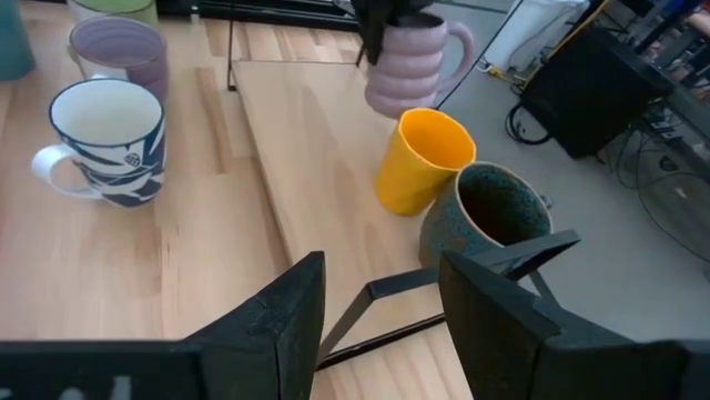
From the end effector fingertips to the green mug at (489, 215) it is 30.0 centimetres.
The forward distance from the fingertips along the gripper's axis to the purple mug at (117, 45) is 33.2 centimetres.
The left/right gap between the gripper fingers and the purple mug at (117, 45) measures 27.1 centimetres to the left.
To point straight at the purple mug at (117, 45), the robot's hand shifts in its camera picture up.
